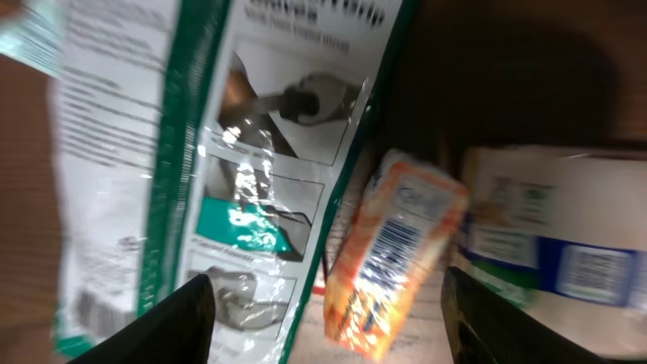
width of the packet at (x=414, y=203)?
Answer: 3.1 centimetres
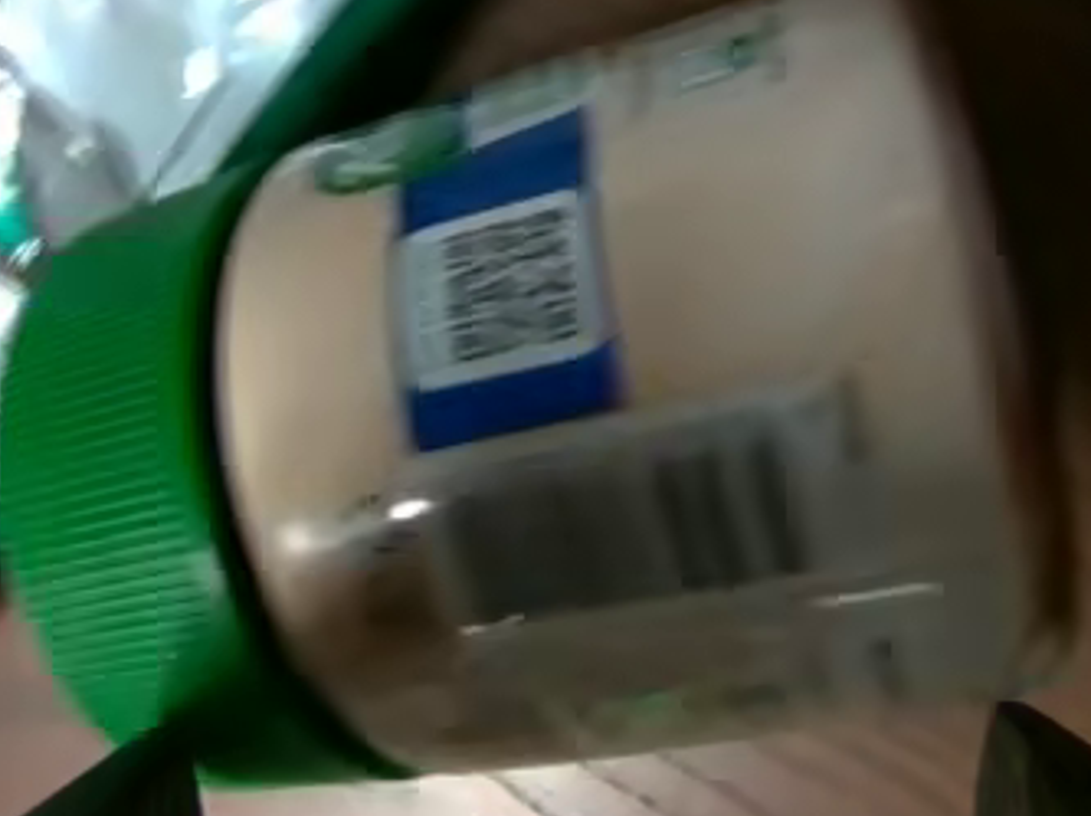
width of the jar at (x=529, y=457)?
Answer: 5.5 centimetres
